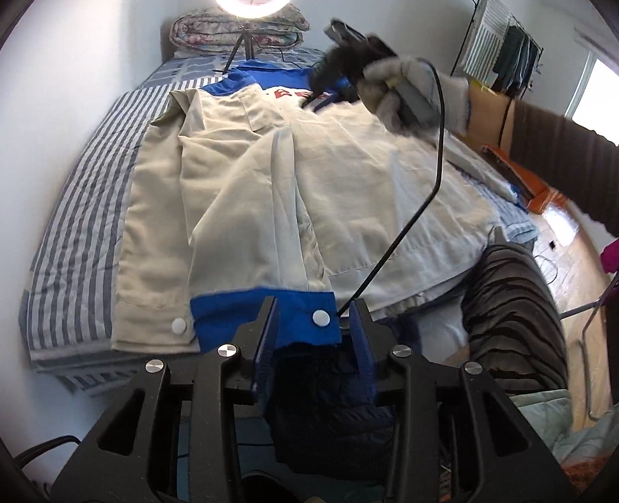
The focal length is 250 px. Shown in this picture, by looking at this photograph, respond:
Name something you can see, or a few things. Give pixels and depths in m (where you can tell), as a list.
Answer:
- folded quilt (208,36)
- orange box (526,182)
- clothes rack (507,42)
- striped bed (83,189)
- cream jacket (371,197): 0.306 m

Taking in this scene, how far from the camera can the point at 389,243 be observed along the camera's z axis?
0.846 feet

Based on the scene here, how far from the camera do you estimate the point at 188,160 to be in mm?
278

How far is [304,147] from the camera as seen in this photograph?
13.58 inches

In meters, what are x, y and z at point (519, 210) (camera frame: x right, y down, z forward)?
(0.504, -0.094, 0.423)

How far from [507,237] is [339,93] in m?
0.369

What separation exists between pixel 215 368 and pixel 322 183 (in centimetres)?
27.7

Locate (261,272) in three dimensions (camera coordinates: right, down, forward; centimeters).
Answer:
(-3.6, 1.6, 18.6)

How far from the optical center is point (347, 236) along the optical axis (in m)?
0.255

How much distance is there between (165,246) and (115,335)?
0.106 m

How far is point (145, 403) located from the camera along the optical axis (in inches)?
1.92

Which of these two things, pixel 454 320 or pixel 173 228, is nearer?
pixel 173 228

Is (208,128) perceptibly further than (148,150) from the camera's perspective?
Yes

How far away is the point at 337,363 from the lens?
1.334 feet

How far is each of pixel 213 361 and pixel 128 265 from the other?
0.649ft

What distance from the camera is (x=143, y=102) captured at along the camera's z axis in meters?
0.439

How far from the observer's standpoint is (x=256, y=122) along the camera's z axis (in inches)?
14.09

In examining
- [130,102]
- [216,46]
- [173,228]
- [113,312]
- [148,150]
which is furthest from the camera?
[216,46]
